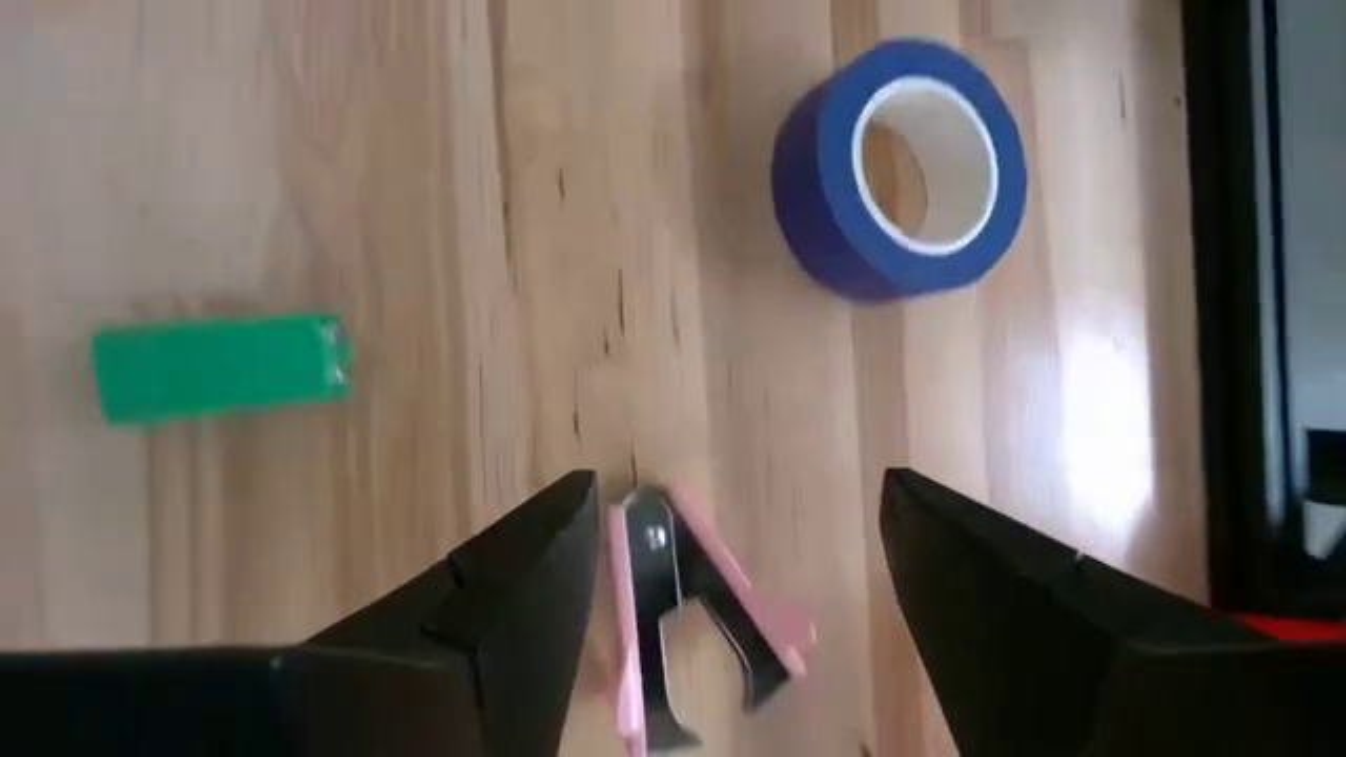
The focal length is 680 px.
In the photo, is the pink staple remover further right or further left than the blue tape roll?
left

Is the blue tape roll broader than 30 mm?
yes

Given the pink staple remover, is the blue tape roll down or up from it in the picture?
up

